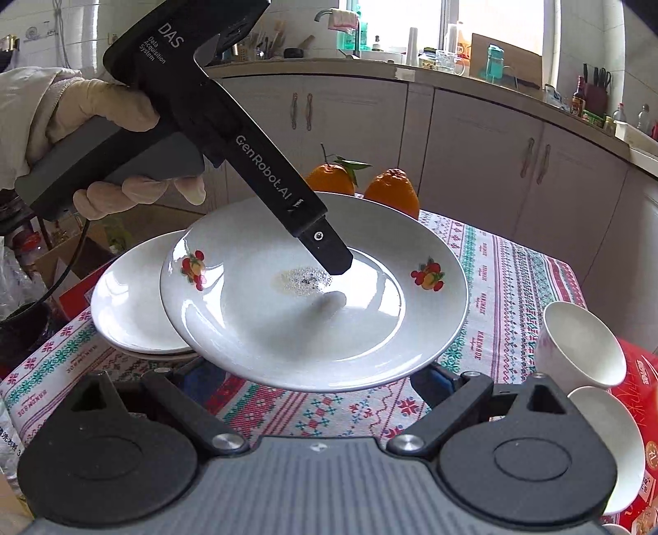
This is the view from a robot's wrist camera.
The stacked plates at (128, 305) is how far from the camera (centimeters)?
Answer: 26.5
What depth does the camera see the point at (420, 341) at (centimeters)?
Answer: 13.7
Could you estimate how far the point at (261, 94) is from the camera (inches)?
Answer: 40.1
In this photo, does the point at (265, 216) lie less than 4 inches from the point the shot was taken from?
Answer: No.
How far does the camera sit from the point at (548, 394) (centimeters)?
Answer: 6.9
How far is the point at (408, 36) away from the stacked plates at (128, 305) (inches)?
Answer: 58.5
